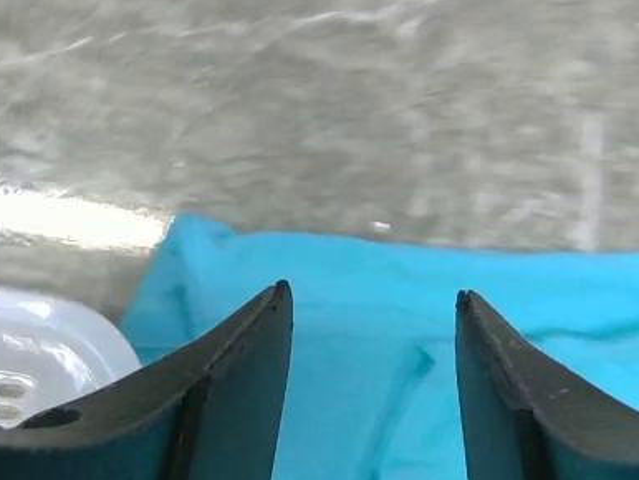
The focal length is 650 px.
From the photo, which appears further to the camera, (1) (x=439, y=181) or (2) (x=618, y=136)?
(2) (x=618, y=136)

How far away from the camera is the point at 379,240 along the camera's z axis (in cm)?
36.7

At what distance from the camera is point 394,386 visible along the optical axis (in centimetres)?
36.3

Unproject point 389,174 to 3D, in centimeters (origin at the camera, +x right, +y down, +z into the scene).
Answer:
(4.1, -3.8, 37.0)

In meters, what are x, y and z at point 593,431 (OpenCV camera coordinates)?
(0.030, 0.021, 0.069)

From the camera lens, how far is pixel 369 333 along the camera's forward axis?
36.1 centimetres

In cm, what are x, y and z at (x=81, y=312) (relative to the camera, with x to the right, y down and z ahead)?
(-7.7, 2.3, 22.3)

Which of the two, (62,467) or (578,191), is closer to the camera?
(62,467)

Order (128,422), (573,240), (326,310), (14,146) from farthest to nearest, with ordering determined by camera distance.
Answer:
(573,240) > (326,310) > (14,146) > (128,422)

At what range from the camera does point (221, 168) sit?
345 millimetres

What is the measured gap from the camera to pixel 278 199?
0.352 meters

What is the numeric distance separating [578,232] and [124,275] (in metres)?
0.273

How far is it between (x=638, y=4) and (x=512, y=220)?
0.189m

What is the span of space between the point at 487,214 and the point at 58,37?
250 mm

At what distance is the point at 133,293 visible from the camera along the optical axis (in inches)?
13.02

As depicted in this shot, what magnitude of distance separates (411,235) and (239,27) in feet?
0.486

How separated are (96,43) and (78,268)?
111 millimetres

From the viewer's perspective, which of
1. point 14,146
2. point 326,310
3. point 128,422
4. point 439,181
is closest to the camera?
point 128,422

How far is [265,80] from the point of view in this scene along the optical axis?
0.353 meters

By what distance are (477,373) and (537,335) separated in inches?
12.01

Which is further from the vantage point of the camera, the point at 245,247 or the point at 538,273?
the point at 538,273

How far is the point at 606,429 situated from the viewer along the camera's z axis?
0.229 ft

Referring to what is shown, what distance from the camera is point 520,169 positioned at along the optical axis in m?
0.395
